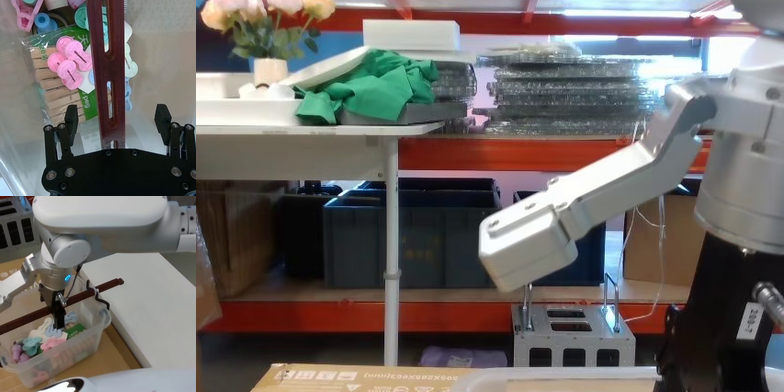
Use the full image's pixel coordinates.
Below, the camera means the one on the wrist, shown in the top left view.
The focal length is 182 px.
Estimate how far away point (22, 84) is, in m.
0.276
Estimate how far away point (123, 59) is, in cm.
10.6
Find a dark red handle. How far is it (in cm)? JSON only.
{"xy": [105, 63], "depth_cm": 10.7}
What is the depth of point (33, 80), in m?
0.272
